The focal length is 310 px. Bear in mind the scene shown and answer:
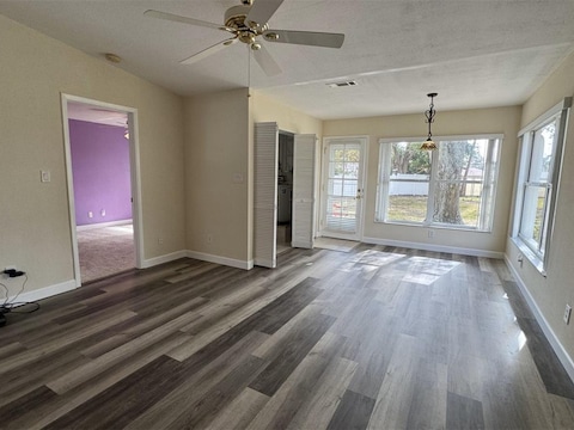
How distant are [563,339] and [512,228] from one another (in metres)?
2.86

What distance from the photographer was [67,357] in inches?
88.0

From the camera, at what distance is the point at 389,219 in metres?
6.14

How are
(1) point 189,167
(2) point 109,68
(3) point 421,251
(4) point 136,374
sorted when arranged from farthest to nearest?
(3) point 421,251 → (1) point 189,167 → (2) point 109,68 → (4) point 136,374

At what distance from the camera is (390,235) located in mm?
6078

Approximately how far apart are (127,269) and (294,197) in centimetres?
301

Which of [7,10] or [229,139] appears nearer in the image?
[7,10]

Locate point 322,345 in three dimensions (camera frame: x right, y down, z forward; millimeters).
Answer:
(281, 1065, 2521)

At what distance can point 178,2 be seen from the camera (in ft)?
7.70

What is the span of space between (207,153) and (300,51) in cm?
211

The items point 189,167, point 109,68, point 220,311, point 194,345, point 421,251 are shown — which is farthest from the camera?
point 421,251

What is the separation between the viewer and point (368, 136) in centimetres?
604

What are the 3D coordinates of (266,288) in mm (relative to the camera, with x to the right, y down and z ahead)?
(-262, 890, 3728)

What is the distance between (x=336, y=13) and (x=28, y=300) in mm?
3979

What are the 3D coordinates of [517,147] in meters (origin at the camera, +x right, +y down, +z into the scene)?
(3.57, -1.05, 4.93)

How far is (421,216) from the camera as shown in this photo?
5.89 metres

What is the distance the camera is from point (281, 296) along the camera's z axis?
349cm

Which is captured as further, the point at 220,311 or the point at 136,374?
the point at 220,311

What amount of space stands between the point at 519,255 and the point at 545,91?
198 cm

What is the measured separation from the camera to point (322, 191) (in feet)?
22.0

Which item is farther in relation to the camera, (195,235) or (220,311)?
(195,235)

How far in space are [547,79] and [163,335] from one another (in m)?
4.81

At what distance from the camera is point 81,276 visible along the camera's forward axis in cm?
392
